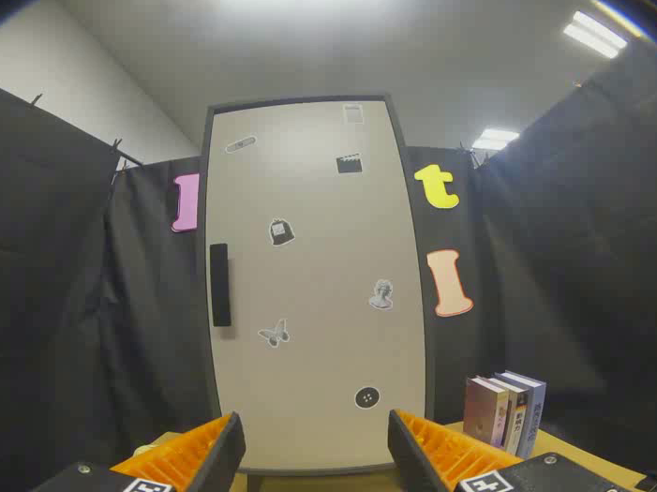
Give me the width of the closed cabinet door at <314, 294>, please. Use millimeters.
Just about 331mm.
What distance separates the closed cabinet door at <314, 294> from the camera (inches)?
It's 18.3in away.
